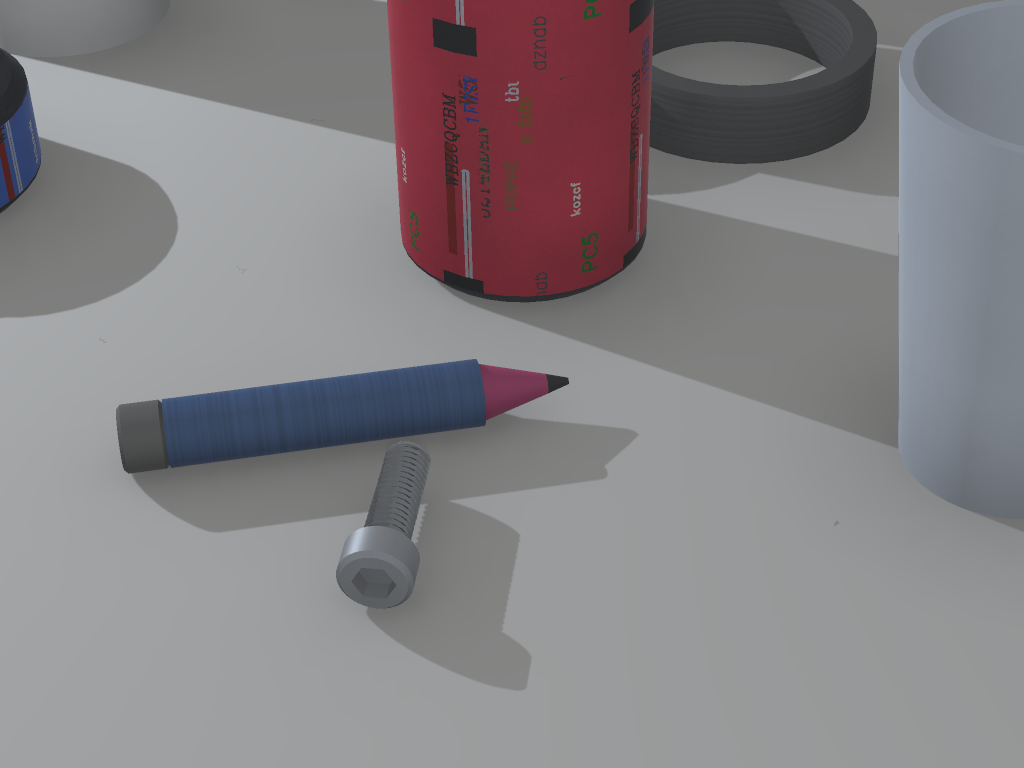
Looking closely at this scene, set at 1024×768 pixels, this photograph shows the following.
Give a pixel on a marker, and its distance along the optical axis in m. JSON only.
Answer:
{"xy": [321, 413], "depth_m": 0.485}

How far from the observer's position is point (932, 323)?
1.465 ft

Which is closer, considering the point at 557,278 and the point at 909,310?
the point at 909,310

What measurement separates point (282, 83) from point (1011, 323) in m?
0.31

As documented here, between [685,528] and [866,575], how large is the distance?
4.6 cm

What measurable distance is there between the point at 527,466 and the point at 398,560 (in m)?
0.06

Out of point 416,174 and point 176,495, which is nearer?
point 176,495

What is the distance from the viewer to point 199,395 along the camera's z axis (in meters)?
0.49

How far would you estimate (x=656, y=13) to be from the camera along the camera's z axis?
0.66m

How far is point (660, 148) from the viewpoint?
0.61 metres

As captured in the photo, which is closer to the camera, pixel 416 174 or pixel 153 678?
pixel 153 678

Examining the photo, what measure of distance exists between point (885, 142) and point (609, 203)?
0.13 metres

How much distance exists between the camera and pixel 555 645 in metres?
0.44

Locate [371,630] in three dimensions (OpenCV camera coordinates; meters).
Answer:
(-0.033, 0.058, 0.444)

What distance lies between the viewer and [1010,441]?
1.488 ft

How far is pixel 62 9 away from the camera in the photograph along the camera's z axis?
0.66 meters

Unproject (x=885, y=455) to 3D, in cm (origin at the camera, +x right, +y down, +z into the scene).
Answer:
(9.7, 1.9, 49.1)

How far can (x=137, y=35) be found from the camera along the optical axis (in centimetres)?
68.2
